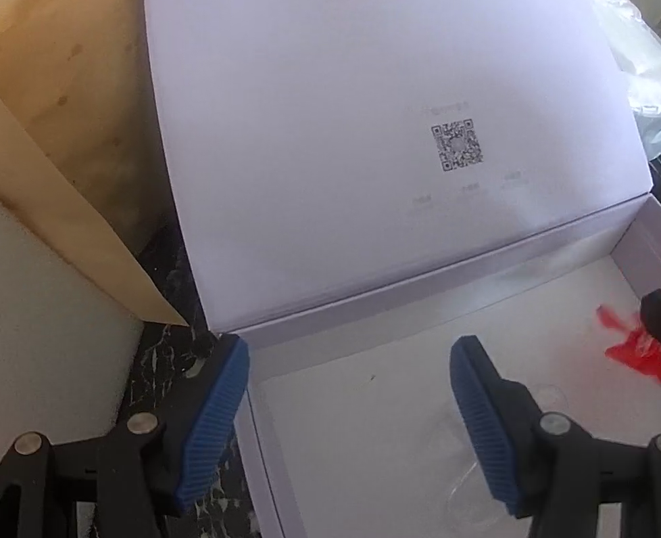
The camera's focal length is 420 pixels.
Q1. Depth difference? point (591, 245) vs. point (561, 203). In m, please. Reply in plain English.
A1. Taking point (561, 203) as the reference, point (591, 245) is farther away by 0.029 m.

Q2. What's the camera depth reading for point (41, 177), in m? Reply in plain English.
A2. From the lens, point (41, 177) is about 0.125 m away.

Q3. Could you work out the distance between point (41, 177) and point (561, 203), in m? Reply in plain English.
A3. A string stretched from point (41, 177) to point (561, 203) would measure 0.214 m.

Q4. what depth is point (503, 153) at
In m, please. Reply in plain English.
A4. The estimated depth of point (503, 153) from the camera is 0.158 m.

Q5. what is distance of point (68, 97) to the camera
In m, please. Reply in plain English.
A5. The scene depth at point (68, 97) is 0.150 m.

